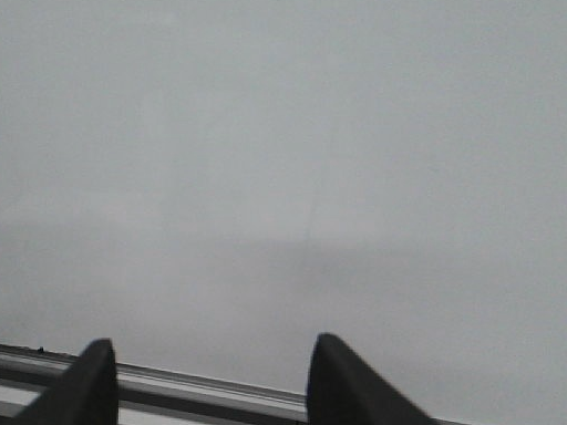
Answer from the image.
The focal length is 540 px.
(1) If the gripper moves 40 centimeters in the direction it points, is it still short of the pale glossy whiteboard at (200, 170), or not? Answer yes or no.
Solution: No
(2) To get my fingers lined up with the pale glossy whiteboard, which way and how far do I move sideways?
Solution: 0.7 centimeters left
